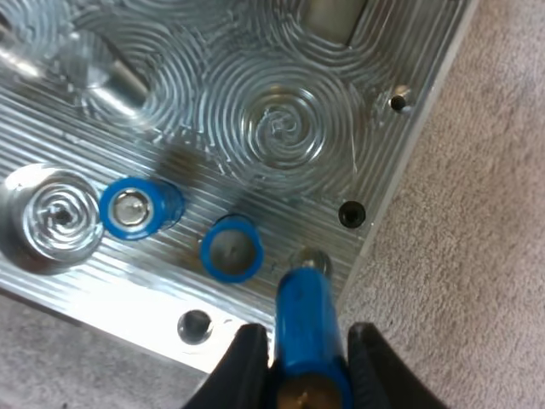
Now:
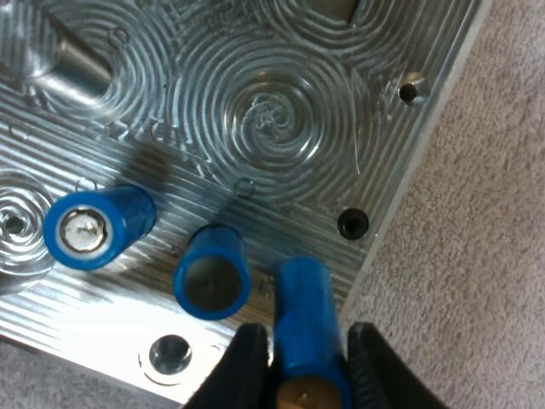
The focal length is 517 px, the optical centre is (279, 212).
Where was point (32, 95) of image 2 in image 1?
[83, 106]
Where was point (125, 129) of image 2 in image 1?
[159, 134]
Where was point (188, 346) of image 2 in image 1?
[210, 320]
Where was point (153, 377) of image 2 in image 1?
[180, 347]
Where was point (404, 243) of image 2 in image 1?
[402, 239]
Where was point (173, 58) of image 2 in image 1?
[199, 76]
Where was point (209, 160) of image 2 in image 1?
[229, 160]
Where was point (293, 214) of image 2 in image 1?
[300, 205]
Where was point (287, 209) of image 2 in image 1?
[294, 201]
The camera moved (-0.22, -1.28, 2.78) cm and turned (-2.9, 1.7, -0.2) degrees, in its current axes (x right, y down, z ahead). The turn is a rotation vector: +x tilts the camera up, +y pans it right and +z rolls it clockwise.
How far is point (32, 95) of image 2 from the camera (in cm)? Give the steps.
In image 1: (83, 106)
Lens distortion: small
With the camera's turn undone = (83, 106) rotated by (2.9, -1.7, 0.2) degrees = (63, 76)
Shift in x = 63 - 32 = 31 px
Pixels from centre = 63 - 279 = -216 px
Depth = (focal length * move right - pixels from centre * move ahead) / shift = (517 * (-0.22) - (-216) * 2.78) / 31 = (-113.74 - (-600.48)) / 31 = 486.74 / 31 = 15.7 cm
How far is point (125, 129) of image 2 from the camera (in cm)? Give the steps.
In image 1: (159, 134)
Lens distortion: small
With the camera's turn undone = (159, 134) rotated by (2.9, -1.7, 0.2) degrees = (142, 106)
Shift in y = 106 - 129 = -23 px
Pixels from centre = 106 - 212 = -106 px
Depth = (focal length * move down - pixels from centre * move ahead) / shift = (517 * (-1.28) - (-106) * 2.78) / (-23) = (-661.76 - (-294.68)) / (-23) = -367.08 / (-23) = 16.0 cm
